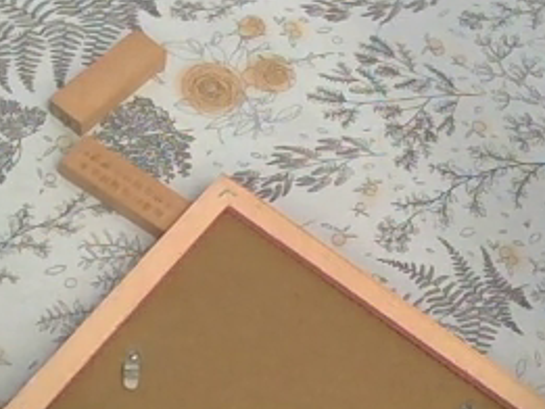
In this image, the depth of the spot at <132, 78> is roughly 562 mm.
In terms of distance to the camera, between the spot at <297, 284> and the spot at <502, 124> the larger belongs to the spot at <502, 124>.
Measured from the camera, the spot at <201, 314> is 491 mm away.
In this photo, of the spot at <393, 99> and the spot at <174, 286>, the one closer to the camera is the spot at <174, 286>.
The depth of the spot at <404, 30> is 629 mm.
The Euclidean distance from the spot at <201, 314> to the spot at <174, 286> measures 21 mm.
